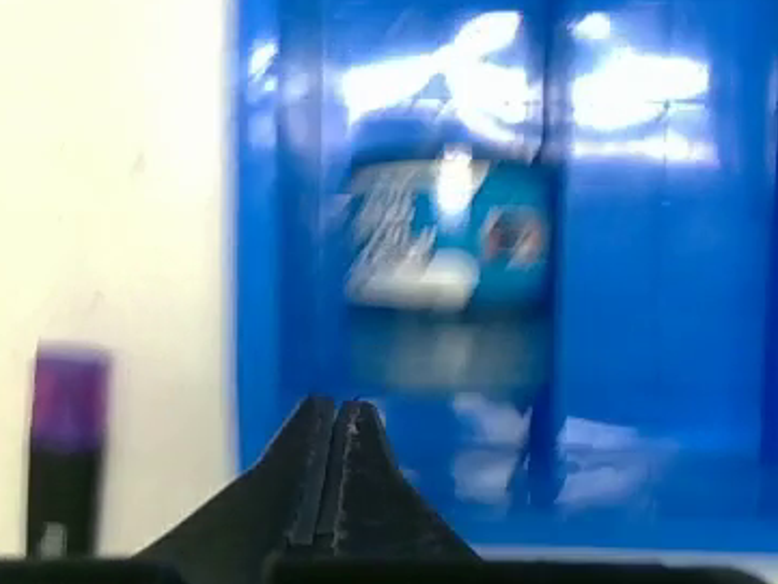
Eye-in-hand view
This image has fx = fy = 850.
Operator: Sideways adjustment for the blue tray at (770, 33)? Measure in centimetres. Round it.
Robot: right: 14
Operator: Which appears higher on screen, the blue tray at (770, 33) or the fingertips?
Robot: the blue tray at (770, 33)
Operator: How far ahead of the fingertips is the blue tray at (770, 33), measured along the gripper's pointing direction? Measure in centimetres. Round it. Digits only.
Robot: 18
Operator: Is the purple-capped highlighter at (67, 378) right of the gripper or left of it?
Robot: left
